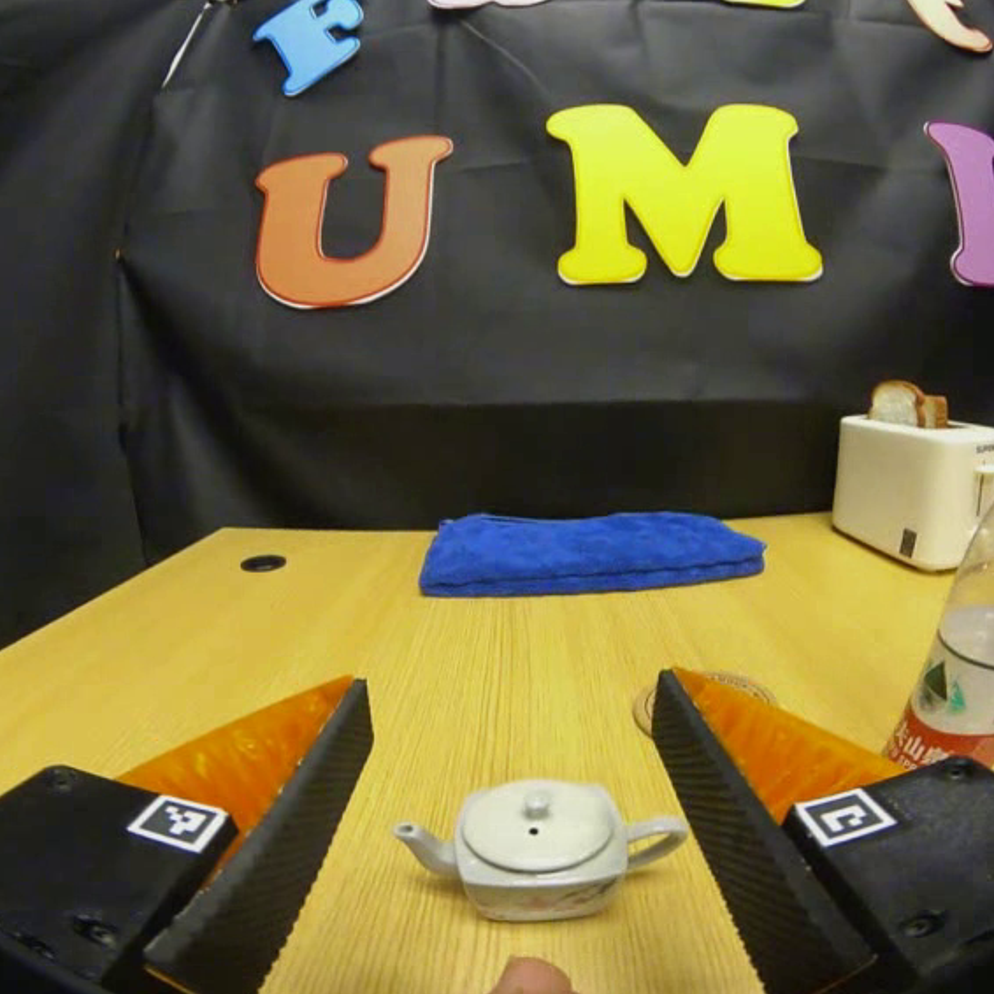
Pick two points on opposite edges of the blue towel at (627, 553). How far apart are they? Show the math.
Actual span: about 32.9 cm
Edges: (427, 556), (762, 552)
Apparent span = sqrt((762 - 427)^2 + (556 - 552)^2) = 335 px
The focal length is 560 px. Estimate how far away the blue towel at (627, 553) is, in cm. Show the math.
Depth = focal length * actual span / apparent span = 560 * 32.9 / 335 = 55.0 cm
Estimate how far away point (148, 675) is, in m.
0.31
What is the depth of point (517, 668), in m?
0.37
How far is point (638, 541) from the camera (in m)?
0.55
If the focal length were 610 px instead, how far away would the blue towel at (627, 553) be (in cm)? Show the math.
Depth = focal length * actual span / apparent span = 610 * 32.9 / 335 = 59.9 cm
